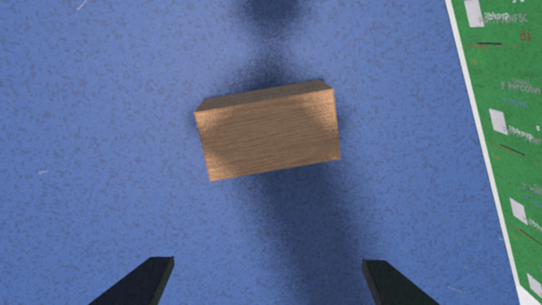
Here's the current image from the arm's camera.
Query: From where the camera is, is point (257,139) the more distant one compared to point (426,249)? True or false?
Result: false
Query: depth of point (489,235)
Tell me briefly.
Result: I'd say 35.4 centimetres.
Query: I'm trying to tell which is farther from the camera, the block at (268,130) or point (347,57). Tell me briefly.
Result: Point (347,57) lies farther out.
